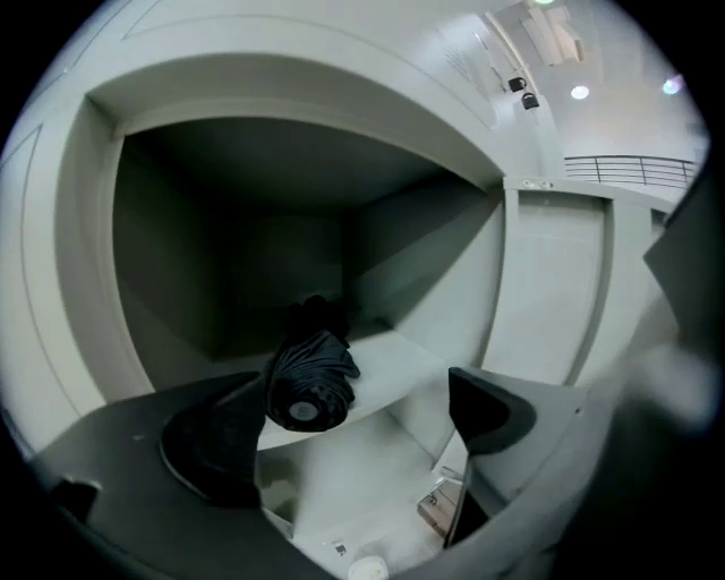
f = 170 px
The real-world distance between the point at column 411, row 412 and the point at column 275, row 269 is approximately 42.8 centimeters.
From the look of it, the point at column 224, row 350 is 21.7 centimeters from the camera.
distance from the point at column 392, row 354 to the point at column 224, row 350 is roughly 25.8 centimeters
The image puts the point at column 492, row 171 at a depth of 9.7 centimeters.
